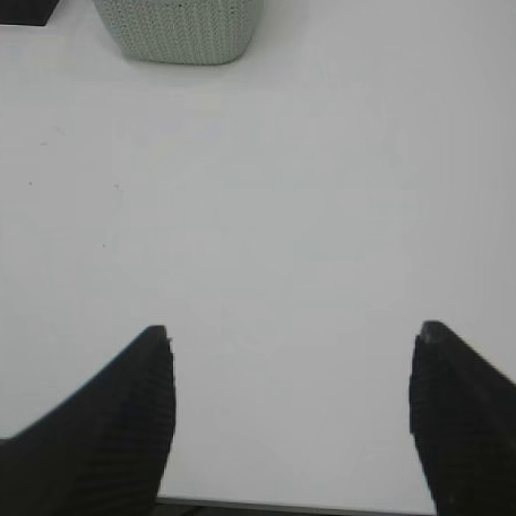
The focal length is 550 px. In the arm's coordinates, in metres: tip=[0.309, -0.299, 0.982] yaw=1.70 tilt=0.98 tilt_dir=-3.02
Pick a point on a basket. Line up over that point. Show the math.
Basket: pixel (181, 24)
Spot straight below the gripper: (278, 480)
Error right in the image ≈ -0.082 m
Error up in the image ≈ 0.356 m
Image right, in the arm's axes = (cos(yaw), sin(yaw)) = (cos(1.70), sin(1.70)) = (-0.129, 0.992)
Image up, in the arm's axes = (-sin(yaw), cos(yaw)) = (-0.992, -0.129)
Move = error right * image right + error up * image up = -0.082 * (-0.129, 0.992) + 0.356 * (-0.992, -0.129) = (-0.343, -0.127) m
New position = tip + move = (0.309, -0.299) + (-0.343, -0.127) = (-0.034, -0.426) m
Distance to move = sqrt((-0.343)^2 + (-0.127)^2) = 0.366 m
Lined up already (within 0.02 m)? 0.366 >= 0.02, so no
